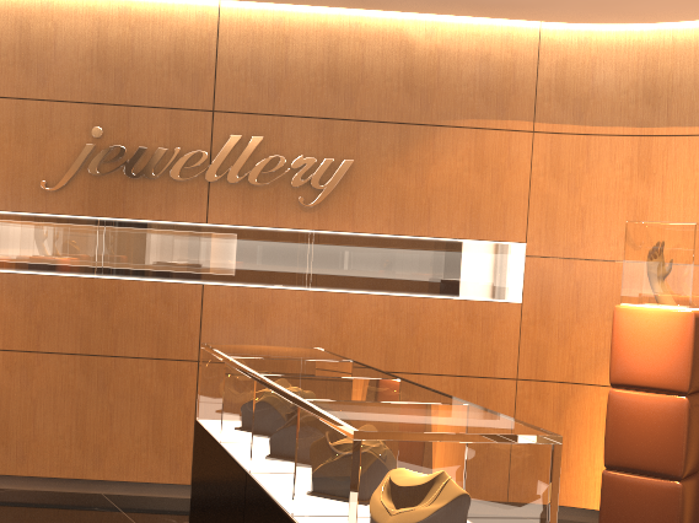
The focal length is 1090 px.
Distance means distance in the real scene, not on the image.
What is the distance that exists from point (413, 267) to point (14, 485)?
3047mm

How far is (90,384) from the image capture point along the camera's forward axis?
23.3 ft

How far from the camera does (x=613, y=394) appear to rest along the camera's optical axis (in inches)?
258

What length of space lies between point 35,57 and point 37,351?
1944mm

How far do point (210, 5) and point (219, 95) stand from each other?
1.94 ft

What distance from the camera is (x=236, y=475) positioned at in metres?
4.22

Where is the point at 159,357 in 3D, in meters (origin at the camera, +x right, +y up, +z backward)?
(-1.26, -0.64, -7.16)

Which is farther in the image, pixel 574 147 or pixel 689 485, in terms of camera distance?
pixel 574 147

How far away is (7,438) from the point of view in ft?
23.1

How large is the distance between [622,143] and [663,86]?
0.44 metres

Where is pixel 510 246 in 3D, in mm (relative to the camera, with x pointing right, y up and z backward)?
(1074, 102, -7418)

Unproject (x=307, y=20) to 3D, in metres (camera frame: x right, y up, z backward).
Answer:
(-0.28, 1.60, -7.25)

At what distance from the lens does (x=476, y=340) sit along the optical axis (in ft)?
24.3

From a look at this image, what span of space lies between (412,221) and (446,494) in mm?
4495

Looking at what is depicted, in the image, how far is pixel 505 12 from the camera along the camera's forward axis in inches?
280

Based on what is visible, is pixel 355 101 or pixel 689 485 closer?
pixel 689 485

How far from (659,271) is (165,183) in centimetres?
314

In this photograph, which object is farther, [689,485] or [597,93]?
[597,93]

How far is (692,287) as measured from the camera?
6373 mm

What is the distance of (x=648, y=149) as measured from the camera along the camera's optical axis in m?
7.32

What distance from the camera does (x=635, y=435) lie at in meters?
6.46
